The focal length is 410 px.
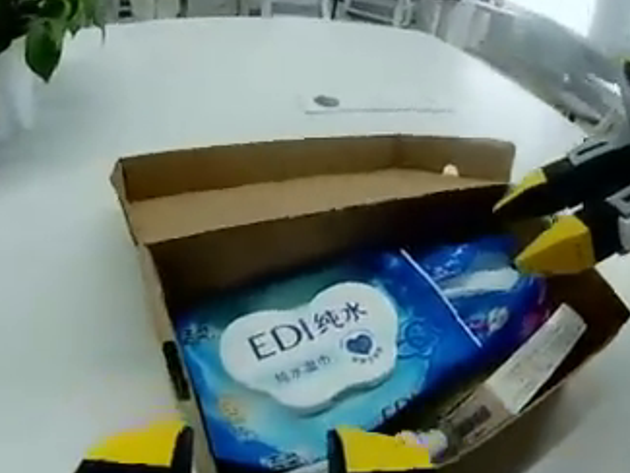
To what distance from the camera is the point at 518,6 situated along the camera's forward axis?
12.447ft

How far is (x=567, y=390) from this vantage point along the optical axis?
278 mm

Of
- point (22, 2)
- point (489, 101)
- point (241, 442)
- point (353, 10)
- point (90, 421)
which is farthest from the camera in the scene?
point (353, 10)

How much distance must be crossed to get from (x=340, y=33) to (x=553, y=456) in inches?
39.47

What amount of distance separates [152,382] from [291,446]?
10.1cm

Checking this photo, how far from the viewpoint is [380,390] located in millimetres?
213

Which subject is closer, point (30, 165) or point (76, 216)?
point (76, 216)

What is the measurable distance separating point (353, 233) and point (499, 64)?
4671 mm

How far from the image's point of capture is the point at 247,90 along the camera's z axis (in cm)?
58.3

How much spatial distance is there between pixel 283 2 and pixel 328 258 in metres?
2.623

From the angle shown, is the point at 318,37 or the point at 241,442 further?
the point at 318,37

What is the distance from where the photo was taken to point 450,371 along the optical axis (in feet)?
0.748

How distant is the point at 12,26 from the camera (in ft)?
1.030

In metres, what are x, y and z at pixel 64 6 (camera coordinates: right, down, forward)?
(-0.294, -0.286, 0.371)

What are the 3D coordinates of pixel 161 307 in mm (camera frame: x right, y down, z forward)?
(-67, 31, 168)

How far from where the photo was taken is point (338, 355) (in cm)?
22.3

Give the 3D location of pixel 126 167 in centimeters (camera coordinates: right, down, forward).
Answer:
(-15.7, -5.9, 31.6)

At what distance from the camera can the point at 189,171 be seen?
0.343 metres

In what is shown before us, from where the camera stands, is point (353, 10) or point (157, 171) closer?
point (157, 171)

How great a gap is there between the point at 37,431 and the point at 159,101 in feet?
1.494

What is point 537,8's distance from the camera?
11.896 ft

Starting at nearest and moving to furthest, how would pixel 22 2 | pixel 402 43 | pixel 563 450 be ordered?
pixel 563 450, pixel 22 2, pixel 402 43

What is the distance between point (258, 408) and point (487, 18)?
4919 millimetres
